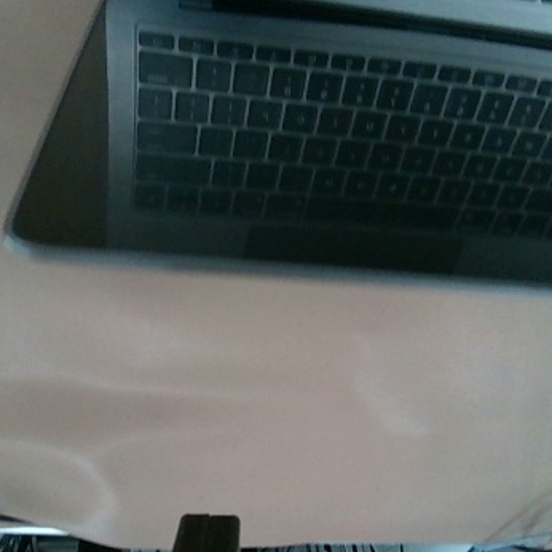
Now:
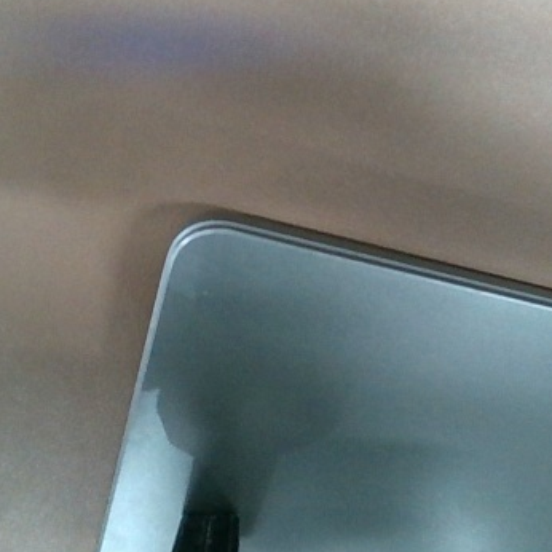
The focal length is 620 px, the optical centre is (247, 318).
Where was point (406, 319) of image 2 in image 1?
out of view
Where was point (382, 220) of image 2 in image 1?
out of view
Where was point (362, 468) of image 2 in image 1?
out of view
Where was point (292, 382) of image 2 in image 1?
out of view
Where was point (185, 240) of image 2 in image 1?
out of view
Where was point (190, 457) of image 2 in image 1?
out of view
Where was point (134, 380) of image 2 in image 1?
out of view
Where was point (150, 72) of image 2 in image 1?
out of view
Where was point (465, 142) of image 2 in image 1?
out of view
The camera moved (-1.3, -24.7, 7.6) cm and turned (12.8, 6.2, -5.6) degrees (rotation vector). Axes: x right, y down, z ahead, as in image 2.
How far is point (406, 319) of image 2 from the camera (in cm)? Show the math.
In image 1: out of view, so can't triangulate
Depth: about 13.7 cm
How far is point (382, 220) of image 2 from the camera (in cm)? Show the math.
In image 1: out of view, so can't triangulate
Depth: about 13.0 cm
